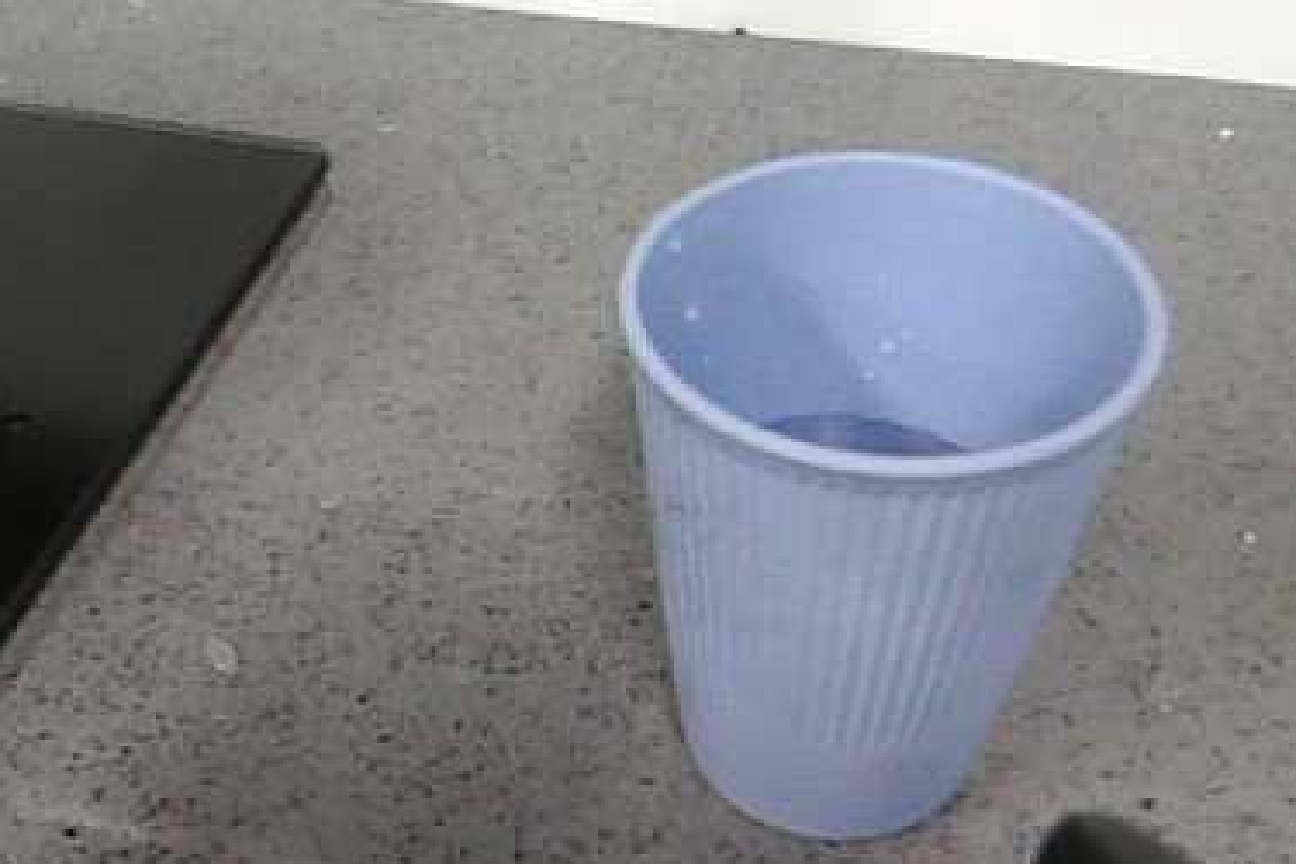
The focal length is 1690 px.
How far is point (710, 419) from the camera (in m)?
0.244
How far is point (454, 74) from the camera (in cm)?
52.8
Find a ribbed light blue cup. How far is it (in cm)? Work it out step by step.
Location: (900, 350)
Edge pixels: (691, 749), (965, 164)
Size in pixels = sqrt((965 - 691)^2 + (749 - 164)^2) = 646 px
Real size ≈ 11.6 cm
Distance from the camera = focal length * real size / size in pixels = 1690 * 11.6 / 646 = 30.3 cm
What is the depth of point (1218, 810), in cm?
31.7
